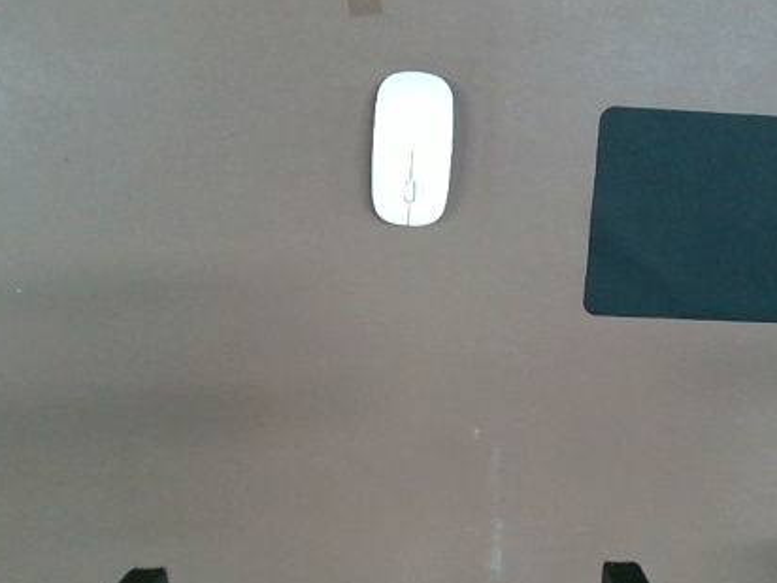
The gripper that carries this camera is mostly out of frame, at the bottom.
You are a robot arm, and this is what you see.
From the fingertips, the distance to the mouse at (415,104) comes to 42.4cm.
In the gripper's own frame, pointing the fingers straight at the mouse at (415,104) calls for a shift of 0.5cm to the left and 17.3cm up.
